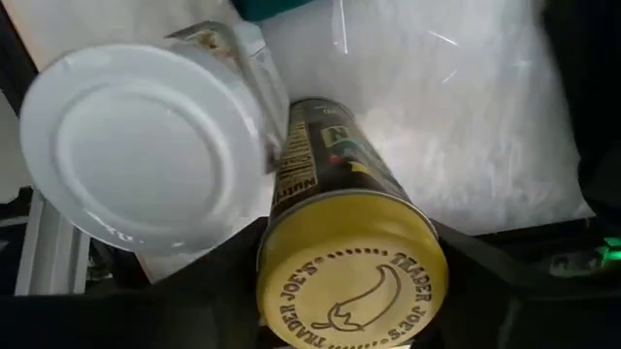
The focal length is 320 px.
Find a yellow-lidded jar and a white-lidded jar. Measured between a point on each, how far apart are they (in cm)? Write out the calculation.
Yellow-lidded jar: pixel (349, 267), depth ≈ 6.9 cm
White-lidded jar: pixel (147, 145), depth ≈ 6.2 cm
Gap across the image ≈ 4.9 cm
Depth gap = 6.9 - 6.2 = 0.7 cm
Straight-line distance = √(gap across the image² + depth gap²) = √(4.9² + 0.7²) = 4.9 cm
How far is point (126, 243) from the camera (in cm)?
7.3
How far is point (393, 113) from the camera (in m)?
0.171
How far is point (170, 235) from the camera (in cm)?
7.2
